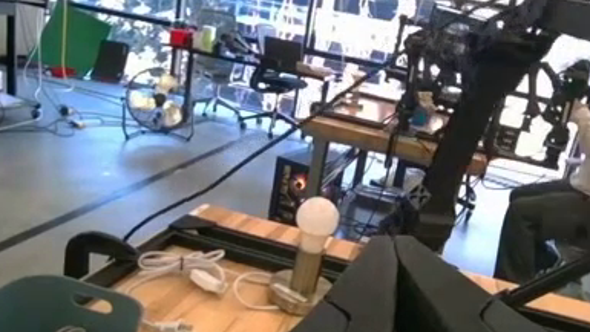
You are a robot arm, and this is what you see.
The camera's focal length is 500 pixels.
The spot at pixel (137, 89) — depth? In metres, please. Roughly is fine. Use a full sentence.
The estimated depth of the spot at pixel (137, 89) from the camera is 4.8 metres.

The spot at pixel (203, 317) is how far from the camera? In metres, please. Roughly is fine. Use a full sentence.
The distance between the lens and the spot at pixel (203, 317) is 0.7 metres.

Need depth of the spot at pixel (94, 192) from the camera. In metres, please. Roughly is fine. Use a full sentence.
The camera sees the spot at pixel (94, 192) at a depth of 3.3 metres.

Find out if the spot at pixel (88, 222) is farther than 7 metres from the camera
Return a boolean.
false

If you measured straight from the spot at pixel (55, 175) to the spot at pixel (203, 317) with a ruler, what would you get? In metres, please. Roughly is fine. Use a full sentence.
The Euclidean distance from the spot at pixel (55, 175) to the spot at pixel (203, 317) measures 3.1 metres.

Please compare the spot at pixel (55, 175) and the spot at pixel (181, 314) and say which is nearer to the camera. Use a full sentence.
Comparing the spot at pixel (55, 175) with the spot at pixel (181, 314), the nearer to the camera is the spot at pixel (181, 314).

